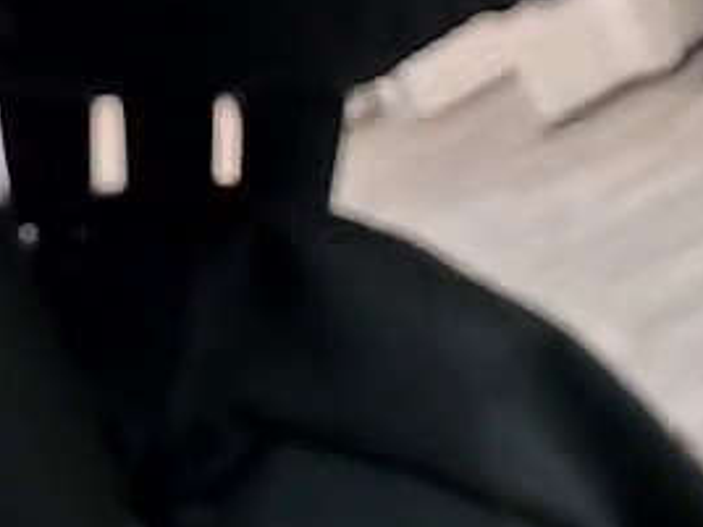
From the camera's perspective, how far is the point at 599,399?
10.6cm

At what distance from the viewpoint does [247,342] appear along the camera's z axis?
96 millimetres

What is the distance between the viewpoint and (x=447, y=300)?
4.06 inches

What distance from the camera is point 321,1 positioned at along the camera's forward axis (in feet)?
0.220

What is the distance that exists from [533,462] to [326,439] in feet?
0.078

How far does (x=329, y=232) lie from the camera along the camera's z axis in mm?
102

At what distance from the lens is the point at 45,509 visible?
2.78 inches

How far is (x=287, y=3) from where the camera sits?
66mm

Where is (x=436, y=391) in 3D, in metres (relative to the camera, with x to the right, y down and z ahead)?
(0.009, 0.015, 0.098)

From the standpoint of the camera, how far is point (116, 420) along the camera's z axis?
0.280ft

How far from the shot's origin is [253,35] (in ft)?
0.224

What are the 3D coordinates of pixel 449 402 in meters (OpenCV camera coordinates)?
(0.011, 0.016, 0.098)

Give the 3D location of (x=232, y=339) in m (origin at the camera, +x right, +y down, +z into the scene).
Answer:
(-0.015, 0.009, 0.096)
